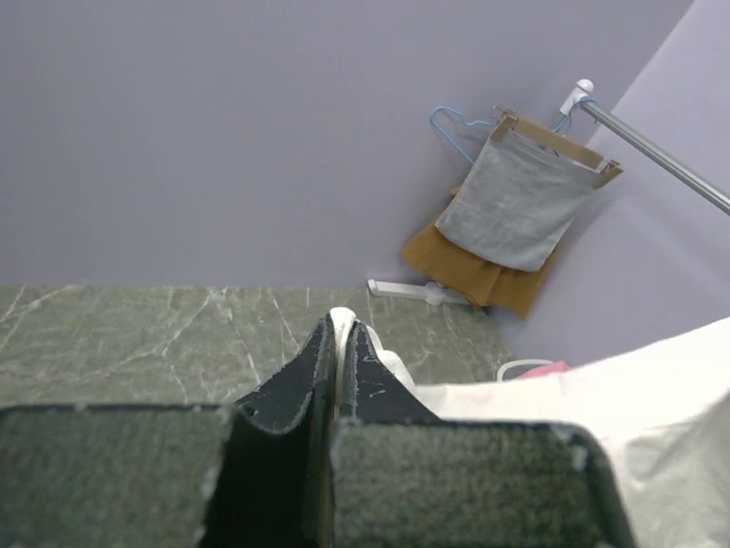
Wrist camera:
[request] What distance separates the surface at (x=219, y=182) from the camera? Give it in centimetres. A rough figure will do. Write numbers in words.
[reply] Seventy-four centimetres
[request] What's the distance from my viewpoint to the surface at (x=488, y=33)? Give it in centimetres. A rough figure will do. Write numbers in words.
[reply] Seventy-two centimetres
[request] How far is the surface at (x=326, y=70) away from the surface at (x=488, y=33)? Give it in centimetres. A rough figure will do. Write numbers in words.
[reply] Twenty-eight centimetres
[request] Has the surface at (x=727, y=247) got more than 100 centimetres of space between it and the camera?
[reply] No
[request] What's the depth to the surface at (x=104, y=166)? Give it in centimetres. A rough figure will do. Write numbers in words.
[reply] Sixty-six centimetres
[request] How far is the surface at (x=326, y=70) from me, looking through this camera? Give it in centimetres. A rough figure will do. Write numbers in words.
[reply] Sixty-seven centimetres
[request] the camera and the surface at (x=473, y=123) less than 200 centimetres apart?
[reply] Yes
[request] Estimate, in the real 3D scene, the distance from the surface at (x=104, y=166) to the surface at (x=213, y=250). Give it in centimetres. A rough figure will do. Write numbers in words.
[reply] Twenty-four centimetres
